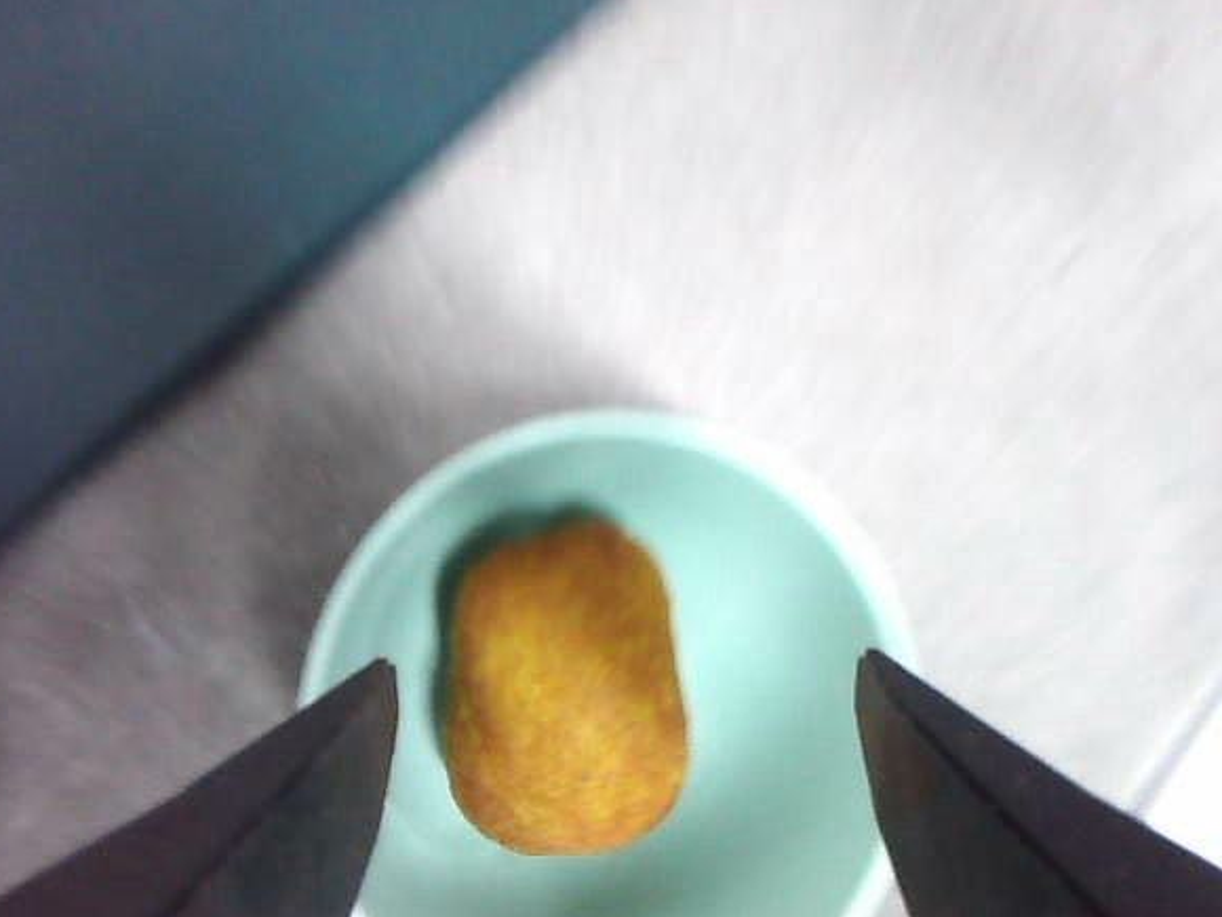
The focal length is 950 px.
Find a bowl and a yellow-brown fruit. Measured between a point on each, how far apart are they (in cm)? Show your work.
Bowl: at (784, 492), depth ~ 20.9 cm
Yellow-brown fruit: at (565, 681), depth ~ 19.5 cm
Offset across the image ~ 6.1 cm
Depth offset = 20.9 - 19.5 = 1.4 cm
Total distance = sqrt(offset across the image**2 + depth offset**2) = sqrt(6.1**2 + 1.4**2) = 6.3 cm
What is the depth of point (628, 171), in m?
0.270
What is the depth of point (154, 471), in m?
0.234
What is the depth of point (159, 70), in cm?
25.0
